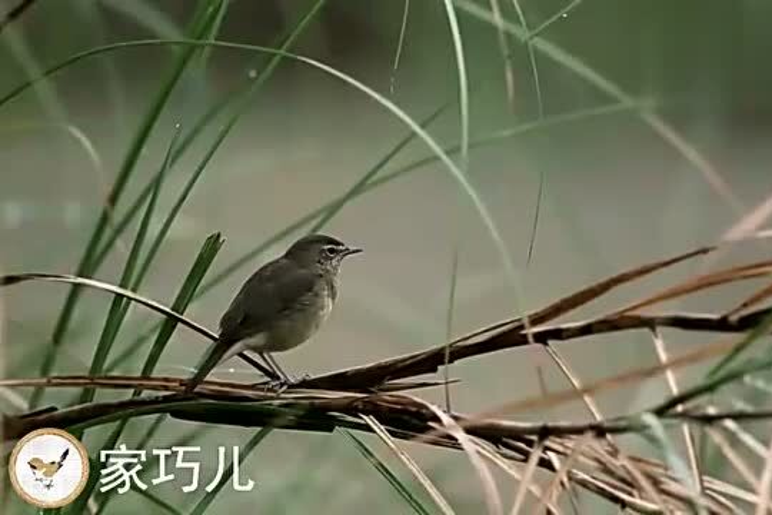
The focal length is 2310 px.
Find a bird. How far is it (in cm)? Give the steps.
Position in the image: (279, 305)
Opposite edges: (189, 392), (342, 242)
Size in pixels = √((342 - 189)² + (392 - 242)²) = 214 px
Actual size ≈ 13.3 cm
Depth = focal length · actual size / size in pixels = 2310 · 13.3 / 214 = 143.6 cm
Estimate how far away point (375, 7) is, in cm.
182.9
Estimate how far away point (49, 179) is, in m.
1.983
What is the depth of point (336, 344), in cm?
185.0
